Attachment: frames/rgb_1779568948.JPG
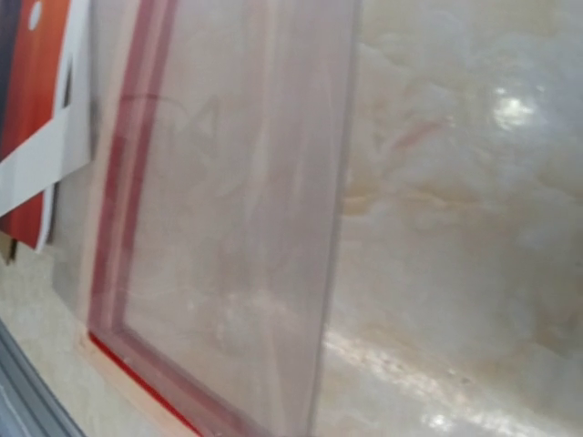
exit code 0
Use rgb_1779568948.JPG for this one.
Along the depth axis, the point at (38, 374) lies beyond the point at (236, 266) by 0.153 m.
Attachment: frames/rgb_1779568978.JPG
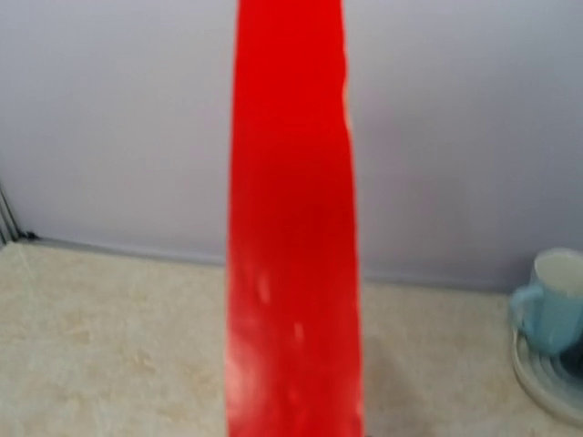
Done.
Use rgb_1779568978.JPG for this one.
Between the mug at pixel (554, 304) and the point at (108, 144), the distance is 0.665 m.
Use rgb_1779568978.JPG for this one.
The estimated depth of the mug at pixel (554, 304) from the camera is 0.464 m.
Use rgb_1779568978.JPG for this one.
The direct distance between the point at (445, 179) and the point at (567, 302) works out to 0.222 m.
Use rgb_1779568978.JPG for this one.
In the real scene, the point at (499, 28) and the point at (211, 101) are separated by 0.381 m, point to point.
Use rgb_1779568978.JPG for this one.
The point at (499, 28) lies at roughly 0.483 m from the camera.
